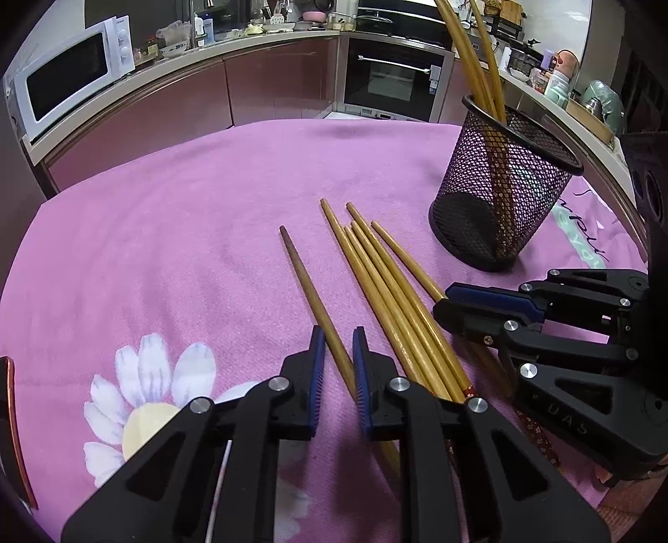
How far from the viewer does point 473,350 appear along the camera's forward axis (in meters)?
0.115

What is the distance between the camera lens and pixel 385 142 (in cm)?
23.6

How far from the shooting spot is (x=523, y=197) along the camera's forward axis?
0.365 ft

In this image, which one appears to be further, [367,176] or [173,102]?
[173,102]

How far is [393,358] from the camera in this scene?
0.376 feet

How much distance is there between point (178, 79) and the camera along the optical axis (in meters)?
0.499

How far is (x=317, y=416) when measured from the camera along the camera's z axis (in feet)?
0.243

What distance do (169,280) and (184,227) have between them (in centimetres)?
4.3

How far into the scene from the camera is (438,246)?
16.1 centimetres

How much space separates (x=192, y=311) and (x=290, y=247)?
6.7 centimetres

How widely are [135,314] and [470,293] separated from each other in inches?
7.36

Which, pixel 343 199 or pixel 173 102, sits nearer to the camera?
pixel 343 199

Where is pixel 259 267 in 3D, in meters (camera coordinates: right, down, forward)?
(-0.043, -0.002, 0.140)

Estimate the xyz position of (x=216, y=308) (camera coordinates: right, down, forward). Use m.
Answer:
(-0.062, 0.019, 0.124)

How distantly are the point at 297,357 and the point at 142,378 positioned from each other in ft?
0.290

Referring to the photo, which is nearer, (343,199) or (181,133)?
(343,199)

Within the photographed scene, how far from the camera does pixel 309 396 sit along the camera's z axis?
0.074m

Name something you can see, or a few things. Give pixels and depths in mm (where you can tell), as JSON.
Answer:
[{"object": "darker single chopstick", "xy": [300, 275], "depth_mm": 138}, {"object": "mesh holder", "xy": [505, 200]}, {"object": "pink cloth", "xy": [167, 234], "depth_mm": 151}]
